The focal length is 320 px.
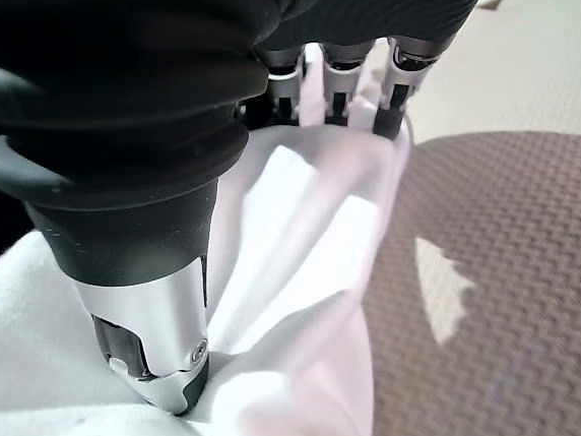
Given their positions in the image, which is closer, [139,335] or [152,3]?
[152,3]

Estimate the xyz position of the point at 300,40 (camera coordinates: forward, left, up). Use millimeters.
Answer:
(102, -3, 55)

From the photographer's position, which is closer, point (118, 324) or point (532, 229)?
point (118, 324)

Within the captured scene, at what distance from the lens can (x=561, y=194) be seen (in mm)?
131

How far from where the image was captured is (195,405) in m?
0.083

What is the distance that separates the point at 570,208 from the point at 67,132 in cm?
16.2

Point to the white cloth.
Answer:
(294, 235)

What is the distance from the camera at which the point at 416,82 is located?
132 millimetres

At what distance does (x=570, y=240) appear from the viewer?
0.119 m

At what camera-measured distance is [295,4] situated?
0.064 metres

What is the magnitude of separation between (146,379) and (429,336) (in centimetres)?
8.8

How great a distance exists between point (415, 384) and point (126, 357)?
8.5 cm

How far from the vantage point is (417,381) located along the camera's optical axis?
10.2 cm

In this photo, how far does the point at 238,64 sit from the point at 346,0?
4.5cm

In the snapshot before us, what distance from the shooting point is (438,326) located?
11.1cm

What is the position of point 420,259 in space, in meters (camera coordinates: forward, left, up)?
(0.129, -0.052, -0.017)

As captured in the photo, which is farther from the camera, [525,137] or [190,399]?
[525,137]

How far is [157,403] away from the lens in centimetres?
7.9
